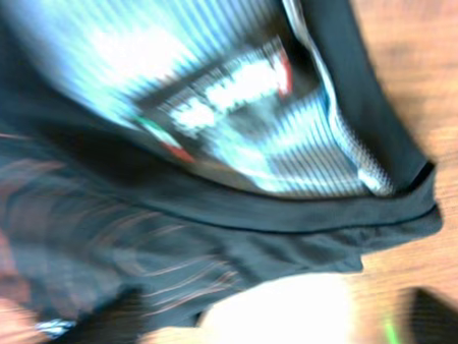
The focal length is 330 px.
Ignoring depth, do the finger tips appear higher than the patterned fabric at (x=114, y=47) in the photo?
no
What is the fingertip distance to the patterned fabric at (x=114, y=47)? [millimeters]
86 mm
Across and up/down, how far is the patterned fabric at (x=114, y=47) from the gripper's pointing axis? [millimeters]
left: 46 mm / up: 67 mm
